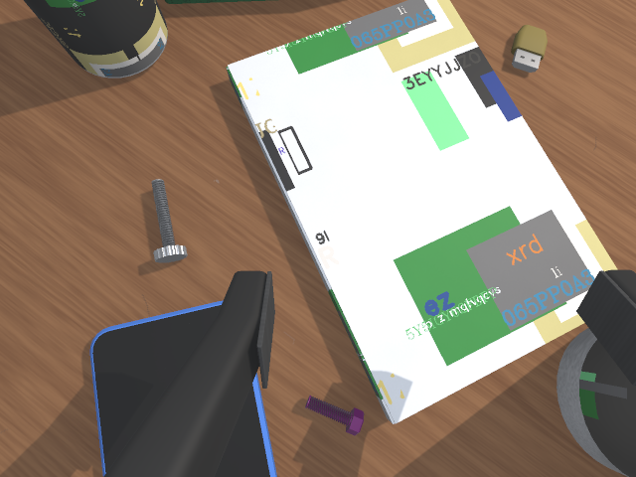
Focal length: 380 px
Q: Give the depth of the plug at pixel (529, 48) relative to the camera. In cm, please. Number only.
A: 21.5
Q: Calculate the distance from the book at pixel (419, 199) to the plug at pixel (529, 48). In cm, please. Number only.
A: 11.6
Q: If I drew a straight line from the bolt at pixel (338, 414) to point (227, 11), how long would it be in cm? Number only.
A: 22.3
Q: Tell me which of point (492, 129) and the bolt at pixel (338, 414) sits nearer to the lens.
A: bolt at pixel (338, 414)
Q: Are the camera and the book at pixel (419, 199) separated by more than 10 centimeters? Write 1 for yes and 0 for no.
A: 1
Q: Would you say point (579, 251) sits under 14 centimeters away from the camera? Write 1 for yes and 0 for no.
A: 0
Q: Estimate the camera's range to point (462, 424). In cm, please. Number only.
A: 17.5
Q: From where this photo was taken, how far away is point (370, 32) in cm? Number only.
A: 20.5
